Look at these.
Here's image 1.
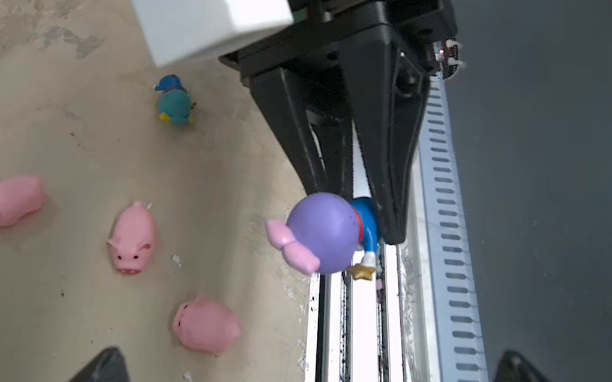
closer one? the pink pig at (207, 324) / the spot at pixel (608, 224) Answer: pink pig at (207, 324)
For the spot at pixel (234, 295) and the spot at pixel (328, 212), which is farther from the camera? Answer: spot at pixel (234, 295)
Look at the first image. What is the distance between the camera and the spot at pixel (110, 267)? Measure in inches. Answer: 12.9
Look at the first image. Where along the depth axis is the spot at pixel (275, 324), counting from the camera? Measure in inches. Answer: 12.9
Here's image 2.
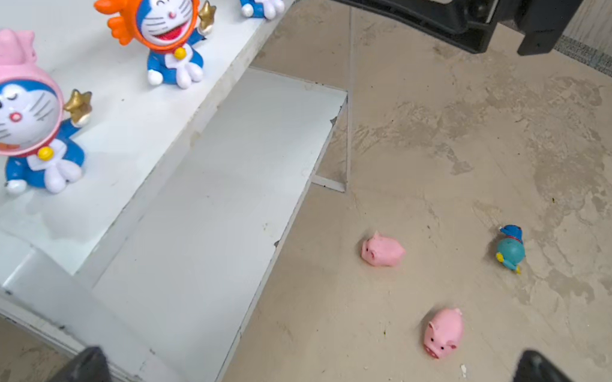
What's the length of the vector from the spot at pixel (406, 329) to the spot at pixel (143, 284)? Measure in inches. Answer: 10.8
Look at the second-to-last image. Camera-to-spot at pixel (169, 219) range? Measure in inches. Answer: 13.8
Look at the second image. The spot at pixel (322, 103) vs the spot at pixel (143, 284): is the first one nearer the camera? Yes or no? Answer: No
